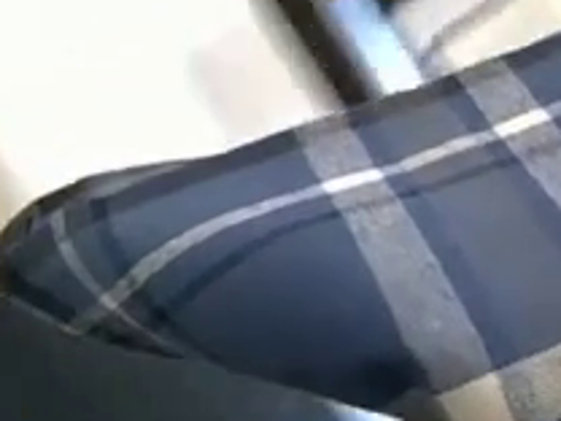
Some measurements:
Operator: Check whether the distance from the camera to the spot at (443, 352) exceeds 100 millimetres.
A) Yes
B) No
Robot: B) No
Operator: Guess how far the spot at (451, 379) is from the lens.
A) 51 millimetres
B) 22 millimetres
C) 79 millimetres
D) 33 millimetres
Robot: C) 79 millimetres
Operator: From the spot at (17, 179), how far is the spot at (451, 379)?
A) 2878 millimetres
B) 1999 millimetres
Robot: A) 2878 millimetres
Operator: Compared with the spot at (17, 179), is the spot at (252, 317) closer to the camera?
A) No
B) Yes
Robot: B) Yes
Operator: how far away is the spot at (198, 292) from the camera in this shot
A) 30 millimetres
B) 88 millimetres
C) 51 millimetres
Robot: B) 88 millimetres
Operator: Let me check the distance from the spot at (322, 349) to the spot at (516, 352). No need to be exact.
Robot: 19 millimetres.
